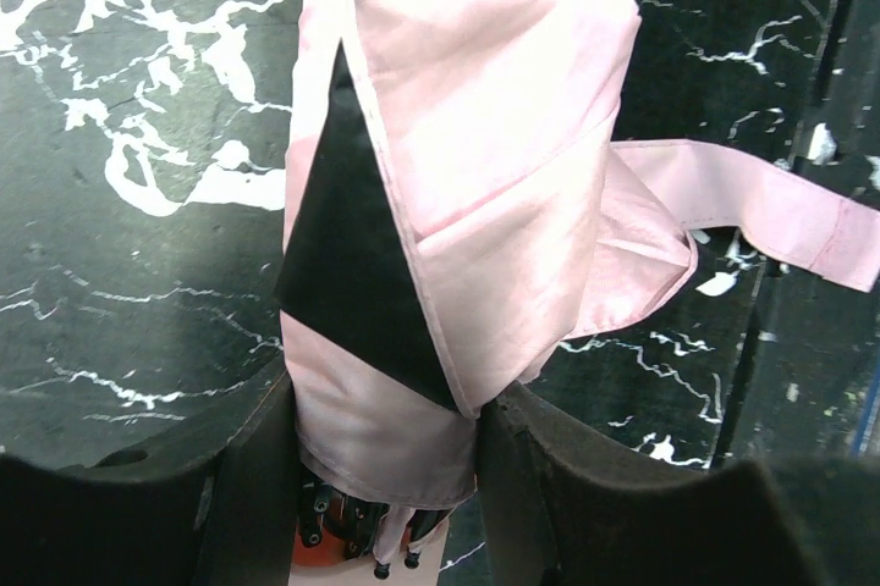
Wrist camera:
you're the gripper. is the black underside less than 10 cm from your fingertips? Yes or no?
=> yes
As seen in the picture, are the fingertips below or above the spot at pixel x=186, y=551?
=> above
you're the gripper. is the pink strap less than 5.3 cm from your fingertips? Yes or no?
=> no
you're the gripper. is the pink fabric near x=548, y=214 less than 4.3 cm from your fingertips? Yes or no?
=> no
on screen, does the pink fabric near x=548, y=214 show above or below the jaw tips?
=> above
